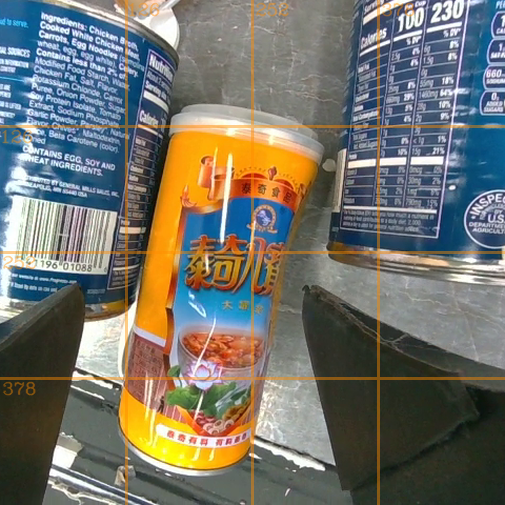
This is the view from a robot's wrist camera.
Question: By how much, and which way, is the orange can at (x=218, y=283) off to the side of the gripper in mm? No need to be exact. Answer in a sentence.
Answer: The left-right offset of the orange can at (x=218, y=283) with respect to the end effector is 10 millimeters to the right.

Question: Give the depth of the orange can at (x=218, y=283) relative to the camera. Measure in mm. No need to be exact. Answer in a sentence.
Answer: From the viewpoint of this photo, the orange can at (x=218, y=283) is 154 millimeters away.

